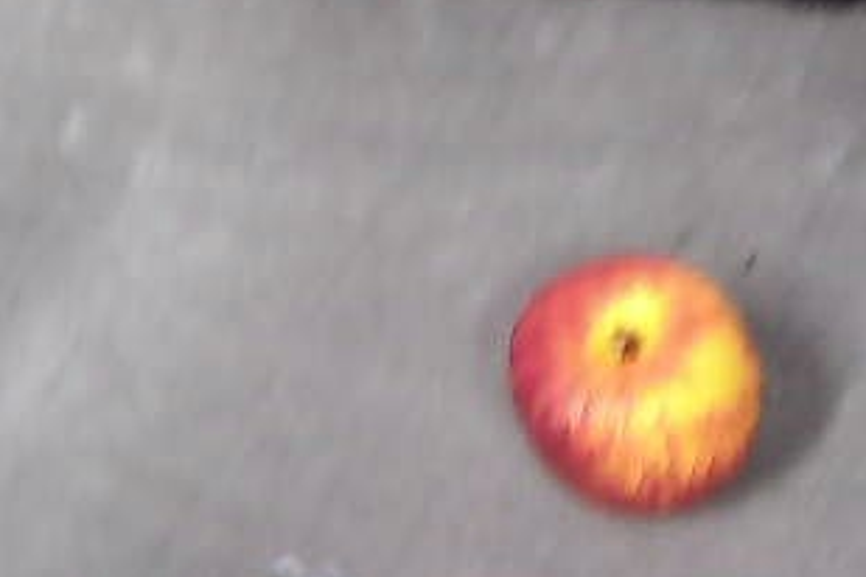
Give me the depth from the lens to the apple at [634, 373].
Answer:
34.8cm.
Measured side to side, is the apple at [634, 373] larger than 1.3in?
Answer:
Yes.
